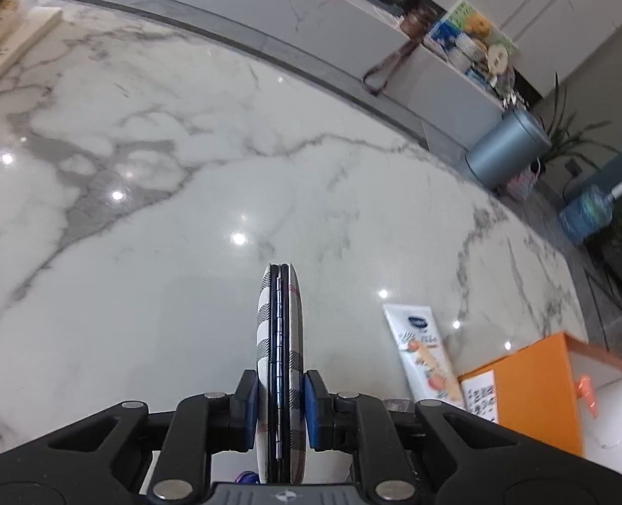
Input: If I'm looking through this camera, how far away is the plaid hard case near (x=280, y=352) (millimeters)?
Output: Maybe 136 millimeters.
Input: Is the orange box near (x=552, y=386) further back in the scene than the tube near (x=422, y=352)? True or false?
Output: false
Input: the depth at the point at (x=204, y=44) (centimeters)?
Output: I'd say 39.3 centimeters.
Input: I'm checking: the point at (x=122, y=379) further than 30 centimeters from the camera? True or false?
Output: false
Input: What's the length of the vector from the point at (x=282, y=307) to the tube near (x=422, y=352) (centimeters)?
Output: Around 17.5 centimeters, point to point.
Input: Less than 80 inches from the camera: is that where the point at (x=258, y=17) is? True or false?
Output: true
